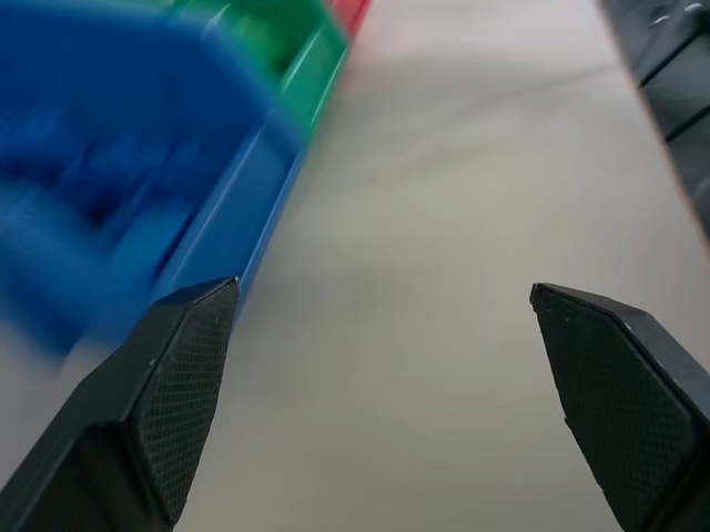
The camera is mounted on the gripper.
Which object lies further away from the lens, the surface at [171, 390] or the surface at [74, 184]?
The surface at [74, 184].
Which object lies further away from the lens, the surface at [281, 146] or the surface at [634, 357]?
The surface at [281, 146].
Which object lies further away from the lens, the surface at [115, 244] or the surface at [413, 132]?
The surface at [413, 132].
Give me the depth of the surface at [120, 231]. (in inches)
About 7.4 inches.
